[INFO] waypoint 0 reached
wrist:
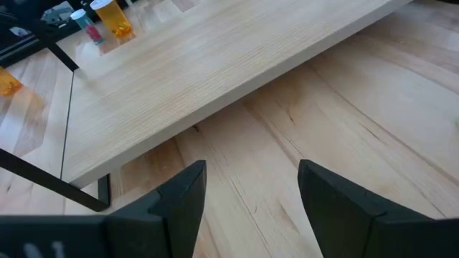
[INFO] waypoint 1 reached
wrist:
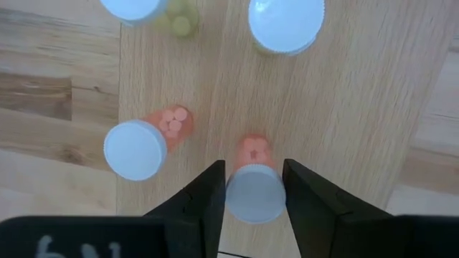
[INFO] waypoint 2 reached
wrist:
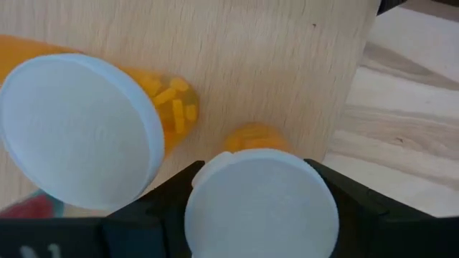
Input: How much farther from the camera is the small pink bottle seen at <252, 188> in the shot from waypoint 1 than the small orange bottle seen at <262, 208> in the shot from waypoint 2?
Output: 1.5 inches
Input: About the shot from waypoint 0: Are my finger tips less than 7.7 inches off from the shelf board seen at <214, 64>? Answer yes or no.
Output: yes
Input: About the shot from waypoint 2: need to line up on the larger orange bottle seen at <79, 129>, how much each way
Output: 1.9 inches to the left, 1.4 inches up
